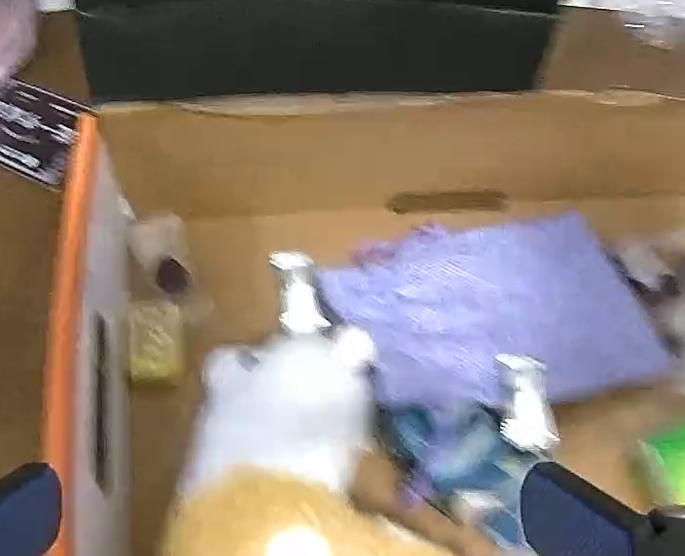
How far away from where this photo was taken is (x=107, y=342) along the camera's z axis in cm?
26.3

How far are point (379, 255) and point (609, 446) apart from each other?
131 millimetres

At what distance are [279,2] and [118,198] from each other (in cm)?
12.8

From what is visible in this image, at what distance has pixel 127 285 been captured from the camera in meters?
0.31

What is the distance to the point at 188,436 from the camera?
0.28 m

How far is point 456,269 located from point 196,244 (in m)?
0.12

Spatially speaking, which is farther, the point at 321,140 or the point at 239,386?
the point at 321,140

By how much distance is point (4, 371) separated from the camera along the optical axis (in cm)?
28.8

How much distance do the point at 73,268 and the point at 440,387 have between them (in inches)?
5.47

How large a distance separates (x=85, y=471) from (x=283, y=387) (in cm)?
7.2

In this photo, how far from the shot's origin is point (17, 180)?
34.9cm

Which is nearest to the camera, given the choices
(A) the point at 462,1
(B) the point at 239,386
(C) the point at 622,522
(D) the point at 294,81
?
(C) the point at 622,522

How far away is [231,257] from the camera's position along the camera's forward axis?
327 mm

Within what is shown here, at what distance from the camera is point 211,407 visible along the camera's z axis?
0.24 meters

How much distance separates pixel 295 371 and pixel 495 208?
158 mm

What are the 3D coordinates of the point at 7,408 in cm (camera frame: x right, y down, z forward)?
(-14.0, 5.5, 27.8)

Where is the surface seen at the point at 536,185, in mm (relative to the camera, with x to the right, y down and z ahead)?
(98, -47, 355)

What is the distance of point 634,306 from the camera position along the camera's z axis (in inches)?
12.48

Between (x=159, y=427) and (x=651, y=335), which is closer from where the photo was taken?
(x=159, y=427)

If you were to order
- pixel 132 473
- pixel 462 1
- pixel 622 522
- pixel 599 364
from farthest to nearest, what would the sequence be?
pixel 462 1, pixel 599 364, pixel 132 473, pixel 622 522

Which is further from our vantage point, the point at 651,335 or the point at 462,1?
the point at 462,1

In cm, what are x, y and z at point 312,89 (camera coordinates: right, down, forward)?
(-1.6, -10.3, 39.0)

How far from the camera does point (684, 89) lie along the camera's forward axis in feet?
1.45
